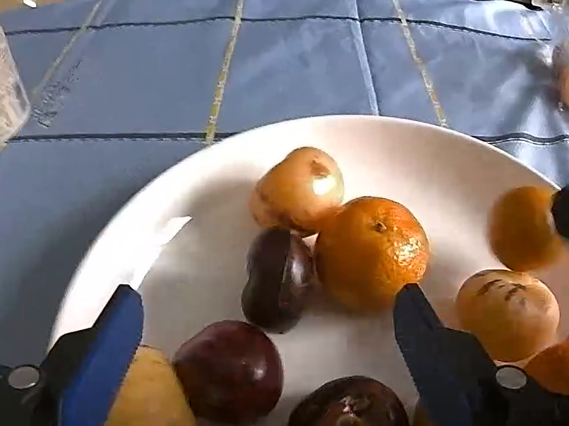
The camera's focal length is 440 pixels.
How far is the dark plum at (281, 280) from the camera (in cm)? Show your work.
Real size ~ 2.5 cm
Edges: (247, 276), (313, 285)
Size in pixels = sqrt((313 - 247)**2 + (285 - 276)**2) = 67 px
Distance = focal length * real size / size in pixels = 440 * 2.5 / 67 = 16.4 cm
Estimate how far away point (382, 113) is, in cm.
28.9
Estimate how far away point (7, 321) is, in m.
0.178
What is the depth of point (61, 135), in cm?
27.4
